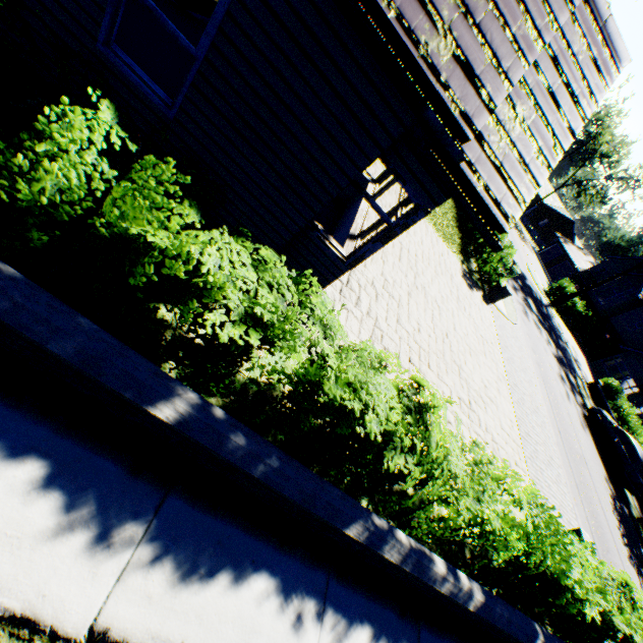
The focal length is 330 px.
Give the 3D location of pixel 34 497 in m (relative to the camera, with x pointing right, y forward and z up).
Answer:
(-2.20, 2.49, -1.34)

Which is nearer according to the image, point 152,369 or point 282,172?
point 152,369

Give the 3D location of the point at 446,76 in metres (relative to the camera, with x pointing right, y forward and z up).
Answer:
(1.20, 3.14, 2.36)

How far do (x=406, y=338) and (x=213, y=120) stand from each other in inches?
240

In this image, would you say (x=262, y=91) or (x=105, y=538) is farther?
(x=262, y=91)

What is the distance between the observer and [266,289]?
9.35 feet

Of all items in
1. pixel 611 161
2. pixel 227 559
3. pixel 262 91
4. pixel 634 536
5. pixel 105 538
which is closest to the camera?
pixel 105 538

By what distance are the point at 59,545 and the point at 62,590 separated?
0.97ft

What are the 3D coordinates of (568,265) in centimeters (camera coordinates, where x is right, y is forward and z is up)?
(3661, 4831, 839)

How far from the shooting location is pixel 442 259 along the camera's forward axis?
13405mm

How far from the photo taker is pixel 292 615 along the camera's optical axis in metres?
3.40

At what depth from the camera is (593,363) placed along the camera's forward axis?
3522 centimetres

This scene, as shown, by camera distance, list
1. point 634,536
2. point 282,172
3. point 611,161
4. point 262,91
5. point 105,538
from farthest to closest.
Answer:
point 611,161 > point 634,536 > point 282,172 > point 262,91 > point 105,538

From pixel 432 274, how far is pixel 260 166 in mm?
8945

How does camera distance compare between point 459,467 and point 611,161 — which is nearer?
point 459,467

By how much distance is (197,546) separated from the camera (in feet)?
10.1

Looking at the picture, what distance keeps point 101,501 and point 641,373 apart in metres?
43.6

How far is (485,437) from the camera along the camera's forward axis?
28.8 ft

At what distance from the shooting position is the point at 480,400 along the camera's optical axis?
31.8 ft

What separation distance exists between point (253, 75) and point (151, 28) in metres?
4.84

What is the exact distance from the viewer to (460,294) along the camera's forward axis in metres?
13.0

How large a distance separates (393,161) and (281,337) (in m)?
3.05

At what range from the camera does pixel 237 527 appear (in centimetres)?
340
